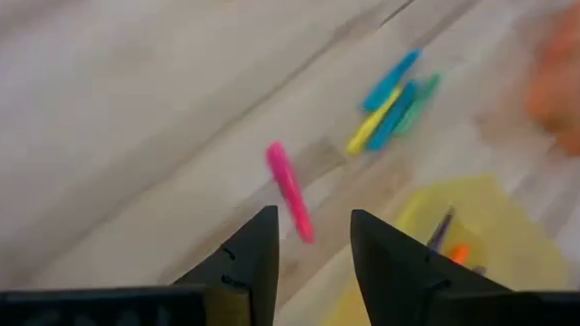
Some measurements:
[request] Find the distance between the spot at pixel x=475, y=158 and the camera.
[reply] I'd estimate 32.9 centimetres.
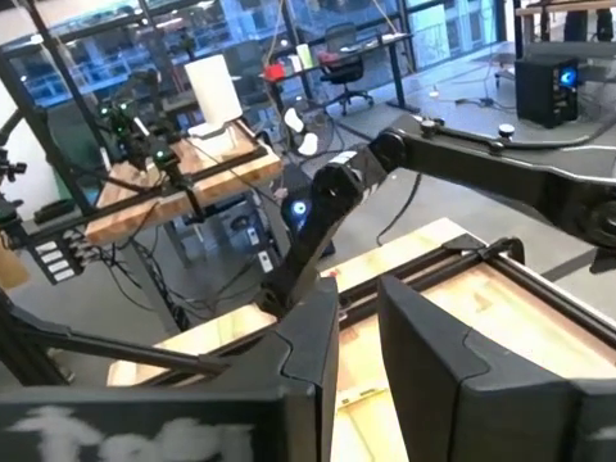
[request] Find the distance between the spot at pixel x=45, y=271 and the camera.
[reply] I'd estimate 163.7 centimetres.
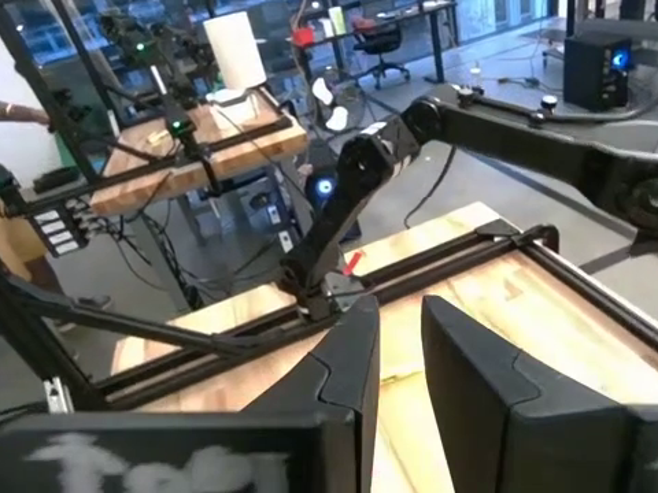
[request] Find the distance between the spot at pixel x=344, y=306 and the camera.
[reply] I'd estimate 72.0 centimetres.
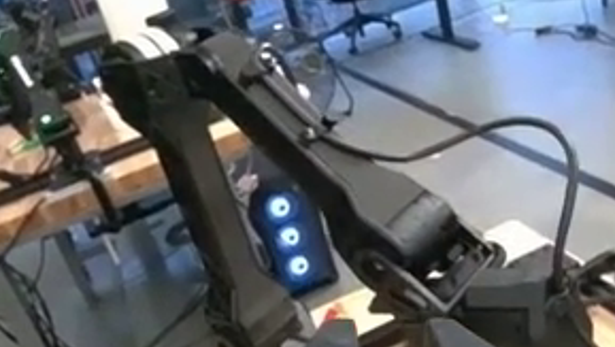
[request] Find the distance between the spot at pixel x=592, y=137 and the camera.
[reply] I'd estimate 306.4 centimetres.
